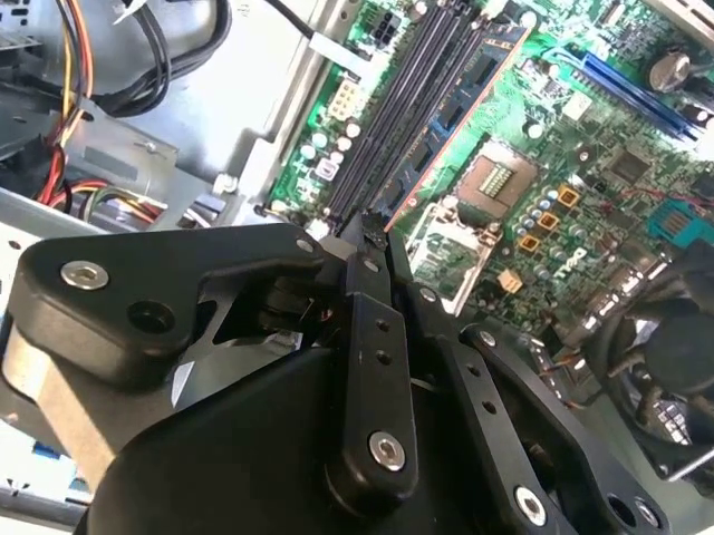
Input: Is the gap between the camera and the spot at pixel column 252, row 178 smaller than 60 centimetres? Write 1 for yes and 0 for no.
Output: 1
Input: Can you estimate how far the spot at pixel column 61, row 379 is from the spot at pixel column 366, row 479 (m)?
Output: roughly 0.046 metres
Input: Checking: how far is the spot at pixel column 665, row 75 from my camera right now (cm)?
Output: roughly 23.6 centimetres
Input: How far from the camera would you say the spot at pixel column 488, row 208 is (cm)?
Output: roughly 28.1 centimetres
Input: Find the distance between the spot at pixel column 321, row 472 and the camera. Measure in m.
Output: roughly 0.064 metres
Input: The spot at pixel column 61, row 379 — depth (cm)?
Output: roughly 6.4 centimetres
